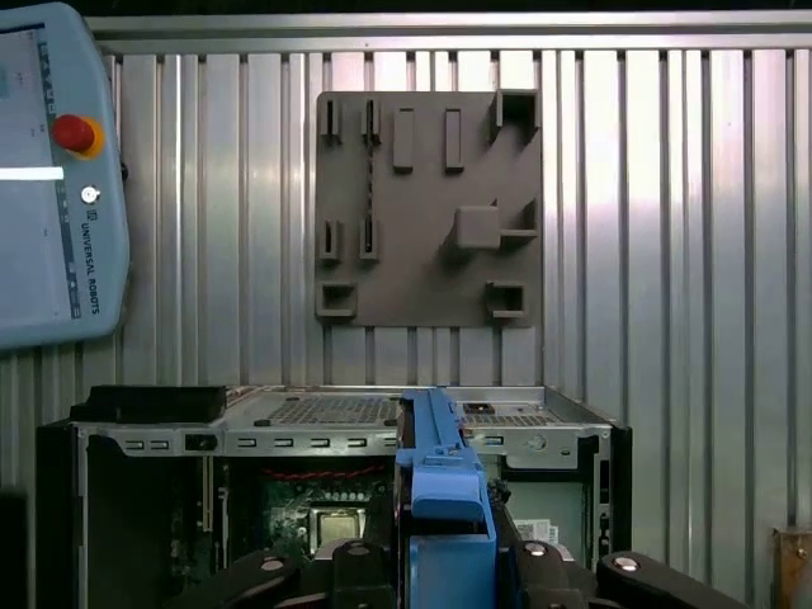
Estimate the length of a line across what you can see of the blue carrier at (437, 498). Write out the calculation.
Actual span: about 2.6 cm
Endpoints: (395, 500), (488, 497)
Span in the image = sqrt((488 - 395)^2 + (500 - 497)^2) = 93 px
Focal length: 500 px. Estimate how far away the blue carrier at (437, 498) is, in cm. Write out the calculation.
Depth = focal length * actual span / span in the image = 500 * 2.6 / 93 = 14.0 cm
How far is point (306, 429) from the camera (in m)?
0.301
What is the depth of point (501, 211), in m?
0.460
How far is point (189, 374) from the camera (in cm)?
46.9
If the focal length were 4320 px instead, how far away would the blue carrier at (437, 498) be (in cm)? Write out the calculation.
Depth = focal length * actual span / span in the image = 4320 * 2.6 / 93 = 120.8 cm
